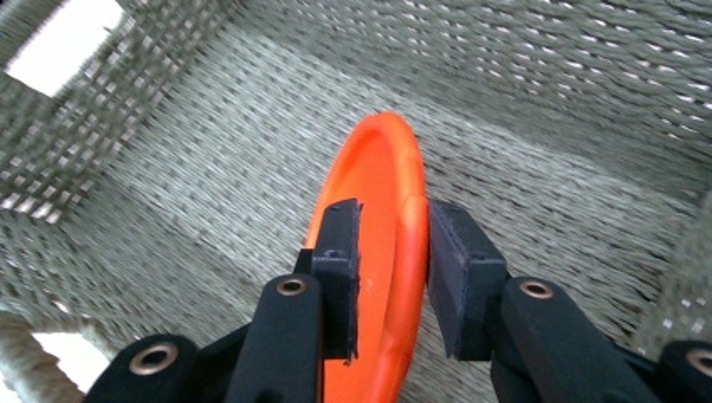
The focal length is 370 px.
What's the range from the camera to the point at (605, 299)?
It's 19.4 centimetres away.
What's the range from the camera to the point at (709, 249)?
It's 16.7 centimetres away.
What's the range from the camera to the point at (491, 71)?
It's 23.9 centimetres away.
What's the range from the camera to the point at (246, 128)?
It's 28.5 centimetres away.
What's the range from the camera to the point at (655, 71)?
It's 17.7 centimetres away.
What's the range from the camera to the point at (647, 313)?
It's 18.7 centimetres away.
